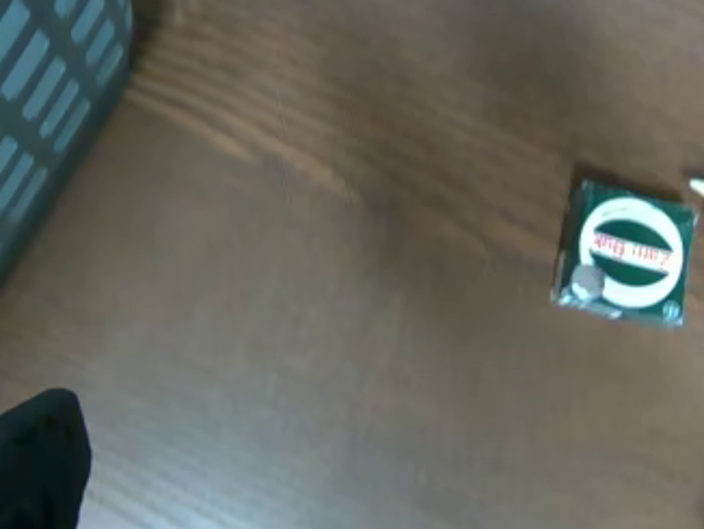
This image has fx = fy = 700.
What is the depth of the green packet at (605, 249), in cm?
35.8
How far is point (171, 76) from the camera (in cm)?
38.3
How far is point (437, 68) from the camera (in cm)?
40.3
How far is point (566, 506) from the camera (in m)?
0.34
